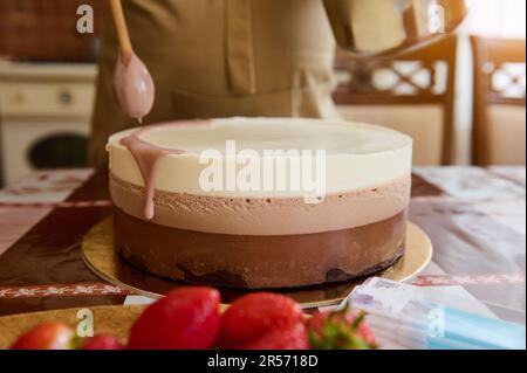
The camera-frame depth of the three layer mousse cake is 604 mm.
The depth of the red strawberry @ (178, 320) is 477 mm.
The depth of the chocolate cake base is 612 mm.
